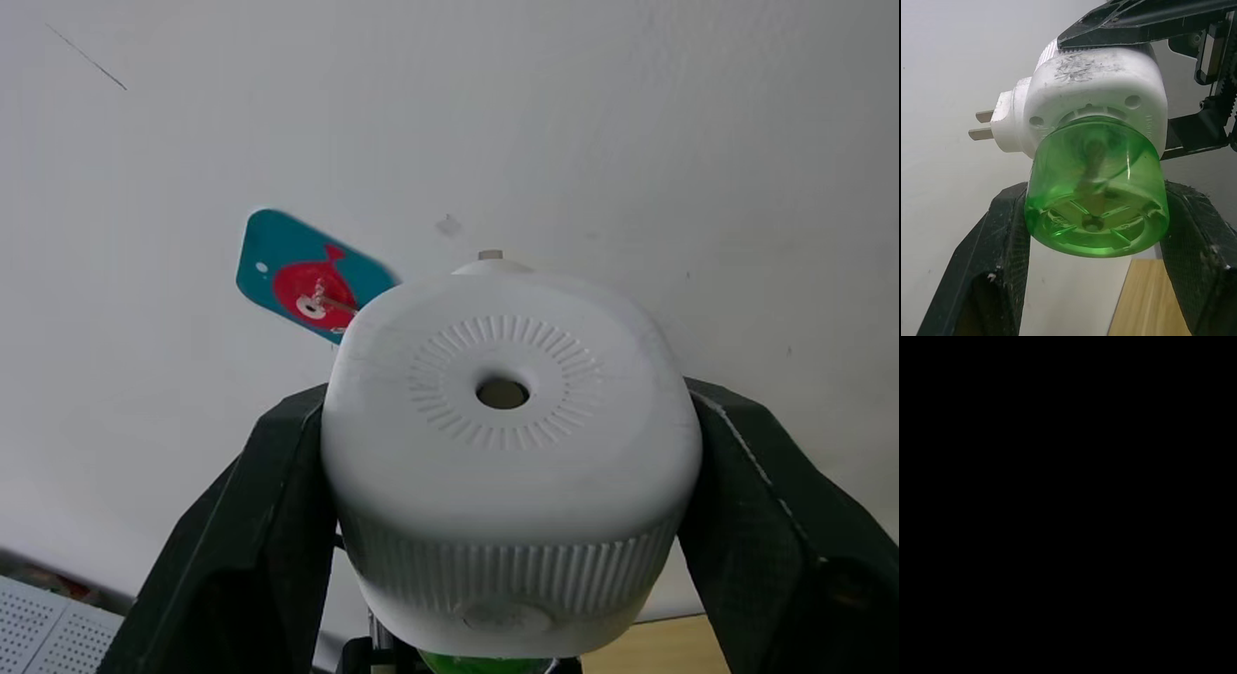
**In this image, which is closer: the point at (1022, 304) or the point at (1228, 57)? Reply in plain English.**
The point at (1022, 304) sits closer.

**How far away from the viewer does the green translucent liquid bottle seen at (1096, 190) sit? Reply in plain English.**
6.9 centimetres from the camera.

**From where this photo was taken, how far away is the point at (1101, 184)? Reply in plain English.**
6.8 centimetres, roughly.

